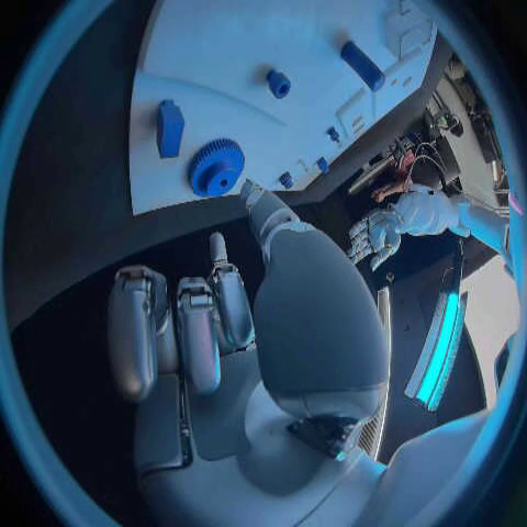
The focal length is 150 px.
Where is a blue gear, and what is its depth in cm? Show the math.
Pixel: (219, 165)
Edges: (216, 139), (216, 195)
Span in pixels = 195 − 139 = 56 px
True span ≈ 4.6 cm
Distance = focal length × true span ÷ span in pixels = 150 × 4.6 ÷ 56 = 12.3 cm
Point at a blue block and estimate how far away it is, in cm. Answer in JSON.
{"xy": [170, 123], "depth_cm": 5.8}
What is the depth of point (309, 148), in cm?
21.5
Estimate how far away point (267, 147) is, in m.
0.165
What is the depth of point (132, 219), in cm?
13.2
